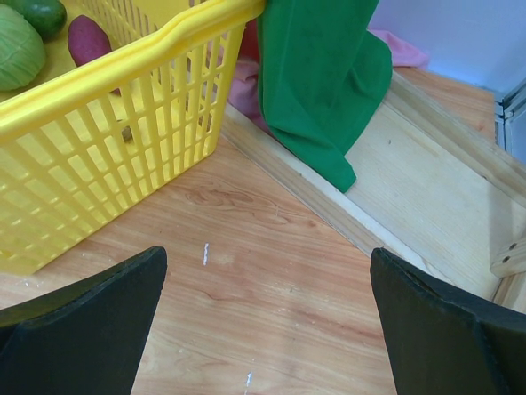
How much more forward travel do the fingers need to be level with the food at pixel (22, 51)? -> About 0.317 m.
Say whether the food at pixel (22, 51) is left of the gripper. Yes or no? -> Yes.
